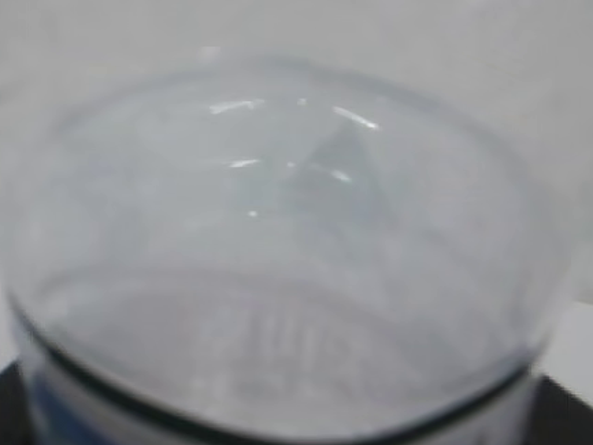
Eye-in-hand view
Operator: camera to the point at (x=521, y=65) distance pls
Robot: Depth: 39.2 centimetres.
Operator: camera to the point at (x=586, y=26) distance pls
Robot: Depth: 37.9 centimetres.
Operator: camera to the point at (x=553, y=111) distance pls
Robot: Depth: 39.9 centimetres.
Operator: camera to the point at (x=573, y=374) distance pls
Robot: Depth: 38.4 centimetres.
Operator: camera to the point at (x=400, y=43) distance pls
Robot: Depth: 40.5 centimetres.
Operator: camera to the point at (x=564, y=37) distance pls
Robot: Depth: 38.5 centimetres.
